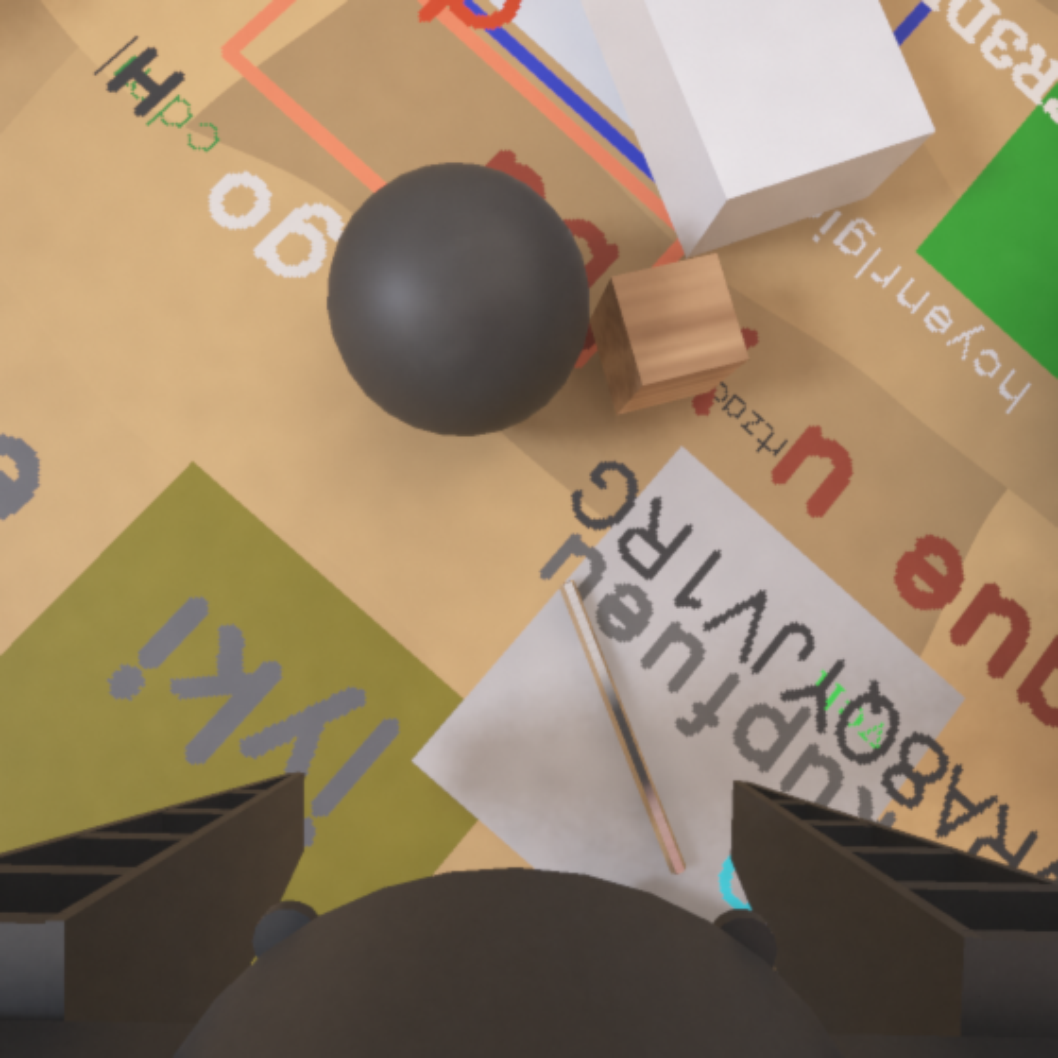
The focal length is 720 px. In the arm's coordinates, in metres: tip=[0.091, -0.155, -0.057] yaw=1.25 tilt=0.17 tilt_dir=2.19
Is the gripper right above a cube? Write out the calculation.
Cube: pixel (667, 333)
Where the gripper would land: (507, 781)
Offset right in the image ≈ 0.028 m
Offset up in the image ≈ 0.089 m
Image right, in the arm's axes = (cos(yaw), sin(yaw)) = (cos(1.25), sin(1.25)) = (0.315, 0.949)
Image up, in the arm's axes = (-sin(yaw), cos(yaw)) = (-0.949, 0.315)
Move = offset right × image right + offset up × image up = 0.028 × (0.315, 0.949) + 0.089 × (-0.949, 0.315) = (-0.076, 0.055) m
New position = tip + move = (0.091, -0.155) + (-0.076, 0.055) = (0.015, -0.100) m
Distance to move = √((-0.076)² + 0.055²) = 0.094 m
Lined up (within 0.02 m)? 0.094 ≥ 0.02, so no
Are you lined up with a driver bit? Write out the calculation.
Driver bit: pixel (622, 728)
Where the gripper would land: (507, 781)
Offset right in the image ≈ 0.024 m
Offset up in the image ≈ 0.011 m
Image right, in the arm's axes = (cos(yaw), sin(yaw)) = (cos(1.25), sin(1.25)) = (0.315, 0.949)
Image up, in the arm's axes = (-sin(yaw), cos(yaw)) = (-0.949, 0.315)
Move = offset right × image right + offset up × image up = 0.024 × (0.315, 0.949) + 0.011 × (-0.949, 0.315) = (-0.003, 0.026) m
New position = tip + move = (0.091, -0.155) + (-0.003, 0.026) = (0.088, -0.129) m
Distance to move = √((-0.003)² + 0.026²) = 0.026 m
Lined up (within 0.02 m)? 0.026 ≥ 0.02, so no
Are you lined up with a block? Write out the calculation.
Block: pixel (760, 106)
Where the gripper would land: (507, 781)
Offset right in the image ≈ 0.046 m
Offset up in the image ≈ 0.137 m
Image right, in the arm's axes = (cos(yaw), sin(yaw)) = (cos(1.25), sin(1.25)) = (0.315, 0.949)
Image up, in the arm's axes = (-sin(yaw), cos(yaw)) = (-0.949, 0.315)
Move = offset right × image right + offset up × image up = 0.046 × (0.315, 0.949) + 0.137 × (-0.949, 0.315) = (-0.116, 0.087) m
New position = tip + move = (0.091, -0.155) + (-0.116, 0.087) = (-0.025, -0.068) m
Distance to move = √((-0.116)² + 0.087²) = 0.145 m
Lined up (within 0.02 m)? 0.145 ≥ 0.02, so no
